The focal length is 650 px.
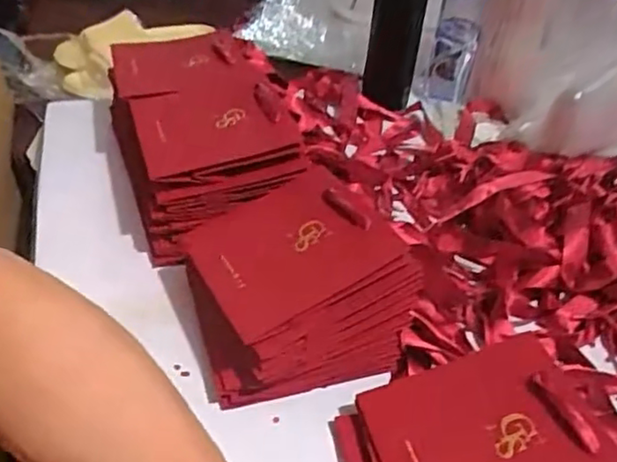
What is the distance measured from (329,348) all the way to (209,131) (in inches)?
9.50

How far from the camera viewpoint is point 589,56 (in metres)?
0.736

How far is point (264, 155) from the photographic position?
1.904 ft

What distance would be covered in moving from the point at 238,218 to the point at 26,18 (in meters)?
1.202

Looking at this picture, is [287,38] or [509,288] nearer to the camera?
[509,288]

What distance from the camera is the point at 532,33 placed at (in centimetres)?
79.8

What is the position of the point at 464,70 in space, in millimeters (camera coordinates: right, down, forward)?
(203, -208, 852)

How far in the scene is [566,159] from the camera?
2.284 feet

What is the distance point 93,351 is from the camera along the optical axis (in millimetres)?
274

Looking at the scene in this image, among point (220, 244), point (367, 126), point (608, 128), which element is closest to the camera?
point (220, 244)

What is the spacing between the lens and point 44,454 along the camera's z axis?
0.268 m

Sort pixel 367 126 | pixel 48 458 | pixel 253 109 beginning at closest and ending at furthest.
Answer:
pixel 48 458 → pixel 253 109 → pixel 367 126

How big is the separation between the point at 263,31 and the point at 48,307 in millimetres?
976

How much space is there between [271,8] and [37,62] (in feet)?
1.490

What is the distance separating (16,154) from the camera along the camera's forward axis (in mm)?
928

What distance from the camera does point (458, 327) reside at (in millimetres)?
551

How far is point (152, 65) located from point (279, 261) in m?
0.335

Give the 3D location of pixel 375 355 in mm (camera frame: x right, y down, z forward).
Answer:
(52, 97, 511)

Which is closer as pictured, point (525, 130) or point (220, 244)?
point (220, 244)

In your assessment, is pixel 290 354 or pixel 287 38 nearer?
pixel 290 354

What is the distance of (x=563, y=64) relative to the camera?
762 millimetres

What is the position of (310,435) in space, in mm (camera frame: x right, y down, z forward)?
(2, 150, 480)

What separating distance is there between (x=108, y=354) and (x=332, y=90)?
646 millimetres
